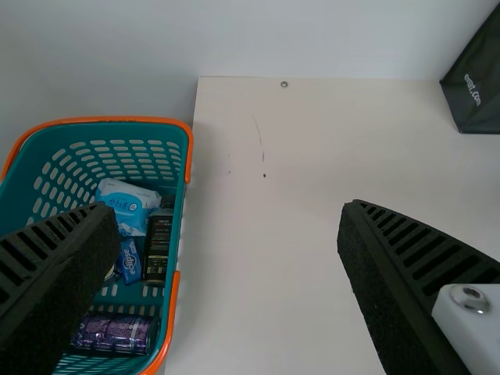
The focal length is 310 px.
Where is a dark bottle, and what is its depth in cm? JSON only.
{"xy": [157, 245], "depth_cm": 52.2}
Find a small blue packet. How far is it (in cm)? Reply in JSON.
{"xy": [129, 261], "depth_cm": 55.3}
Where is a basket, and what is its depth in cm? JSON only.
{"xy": [58, 162], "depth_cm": 52.3}
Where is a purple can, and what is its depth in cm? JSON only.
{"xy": [101, 332], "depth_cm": 47.0}
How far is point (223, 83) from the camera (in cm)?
60.1
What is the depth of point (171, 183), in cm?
64.0
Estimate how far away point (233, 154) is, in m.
0.524
